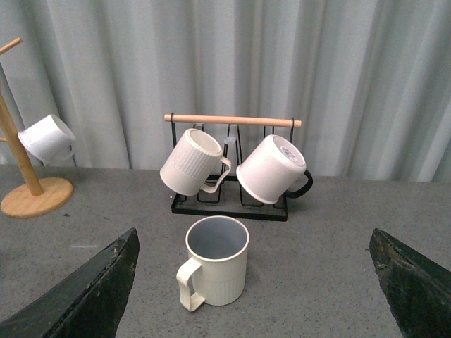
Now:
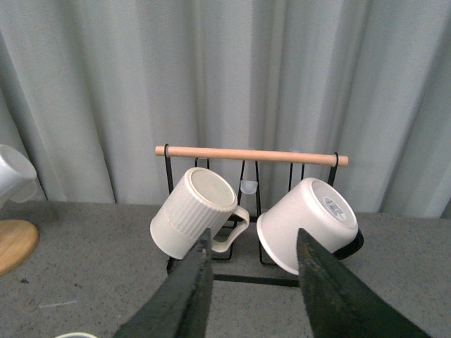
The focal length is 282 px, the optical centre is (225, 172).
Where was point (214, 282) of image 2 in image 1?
[207, 215]
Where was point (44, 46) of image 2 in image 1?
[84, 42]
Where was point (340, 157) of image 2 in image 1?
[296, 121]
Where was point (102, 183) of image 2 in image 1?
[121, 151]
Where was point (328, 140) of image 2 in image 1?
[298, 116]
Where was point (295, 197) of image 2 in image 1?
[261, 146]
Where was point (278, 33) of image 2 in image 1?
[256, 34]
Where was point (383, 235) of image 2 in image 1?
[340, 190]
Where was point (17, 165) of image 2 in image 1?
[63, 129]
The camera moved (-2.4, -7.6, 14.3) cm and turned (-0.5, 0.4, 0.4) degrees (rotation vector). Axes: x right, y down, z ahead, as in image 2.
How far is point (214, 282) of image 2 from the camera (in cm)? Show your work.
Match in image 1: (207, 215)
Lens distortion: small
Corrected for the turn = (207, 215) rotated by (0.5, -0.4, -0.4) degrees = (205, 213)
Disparity in y = 213 - 282 = -69 px
Pixels from centre = 213 - 172 = 41 px
Depth = (focal length * move down - pixels from centre * move ahead) / disparity = (282 * (-7.6) - 41 * 14.3) / (-69) = (-2143.2 - 586.3) / (-69) = -2729.5 / (-69) = 39.6 cm
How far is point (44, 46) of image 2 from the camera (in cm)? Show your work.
Match in image 1: (84, 42)
Lens distortion: small
Corrected for the turn = (84, 42) rotated by (0.5, -0.4, -0.4) degrees = (80, 40)
Disparity in x = 80 - 44 = 36 px
Pixels from centre = 80 - 225 = -145 px
Depth = (focal length * move right - pixels from centre * move ahead) / disparity = (282 * (-2.4) - (-145) * 14.3) / 36 = (-676.8 - (-2073.5)) / 36 = 1396.7 / 36 = 38.8 cm
